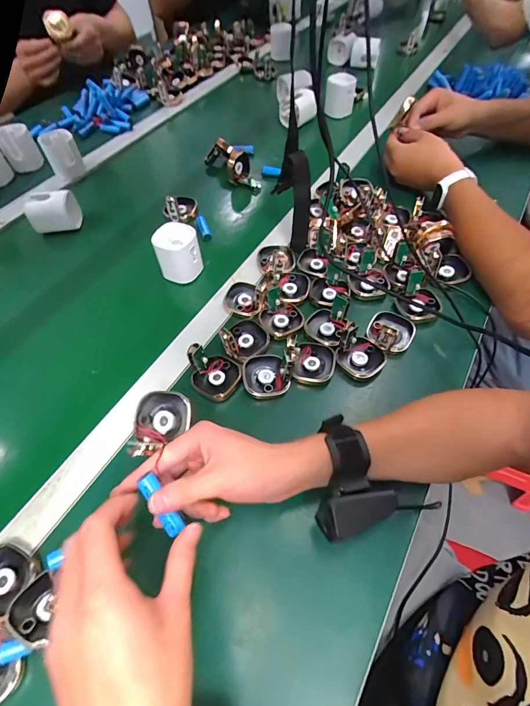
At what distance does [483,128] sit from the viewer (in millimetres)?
650

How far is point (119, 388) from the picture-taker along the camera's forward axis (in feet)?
3.11

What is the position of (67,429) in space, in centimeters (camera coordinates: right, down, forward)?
(-51.3, 19.8, 91.7)

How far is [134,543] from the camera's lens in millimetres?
260

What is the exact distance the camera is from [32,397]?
0.88 meters

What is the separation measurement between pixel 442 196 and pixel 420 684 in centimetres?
60.9

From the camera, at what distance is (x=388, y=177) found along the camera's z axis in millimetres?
615

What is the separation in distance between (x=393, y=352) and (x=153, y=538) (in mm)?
328

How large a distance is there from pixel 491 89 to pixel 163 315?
890 mm

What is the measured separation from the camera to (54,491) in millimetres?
359

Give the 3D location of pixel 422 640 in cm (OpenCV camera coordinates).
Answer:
(16.8, 30.8, 37.7)

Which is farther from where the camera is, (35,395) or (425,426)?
(35,395)

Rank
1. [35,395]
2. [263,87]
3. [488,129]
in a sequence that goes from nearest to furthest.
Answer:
1. [488,129]
2. [35,395]
3. [263,87]

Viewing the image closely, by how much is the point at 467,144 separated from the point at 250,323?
589 mm

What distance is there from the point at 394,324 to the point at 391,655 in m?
0.38

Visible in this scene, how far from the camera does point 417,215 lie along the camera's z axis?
0.56m

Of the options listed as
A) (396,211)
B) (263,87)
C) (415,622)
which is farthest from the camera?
(263,87)

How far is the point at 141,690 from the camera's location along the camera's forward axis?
0.18 metres

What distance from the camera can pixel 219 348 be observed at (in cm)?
43.6

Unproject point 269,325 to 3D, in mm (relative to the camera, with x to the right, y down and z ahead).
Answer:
(7, -37, 471)

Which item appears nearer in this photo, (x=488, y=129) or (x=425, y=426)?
(x=425, y=426)

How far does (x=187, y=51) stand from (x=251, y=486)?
45.05 inches

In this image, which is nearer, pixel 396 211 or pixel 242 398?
pixel 242 398
